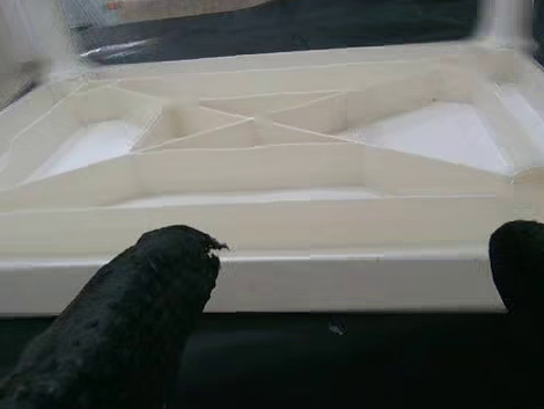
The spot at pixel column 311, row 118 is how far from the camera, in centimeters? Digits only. 32.0
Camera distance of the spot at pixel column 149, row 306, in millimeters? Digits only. 72
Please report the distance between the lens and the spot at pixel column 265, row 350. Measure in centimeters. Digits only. 18.8
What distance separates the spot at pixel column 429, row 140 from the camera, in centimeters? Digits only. 29.5
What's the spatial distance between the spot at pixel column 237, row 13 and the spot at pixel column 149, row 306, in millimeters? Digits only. 727
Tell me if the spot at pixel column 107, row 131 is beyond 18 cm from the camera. yes
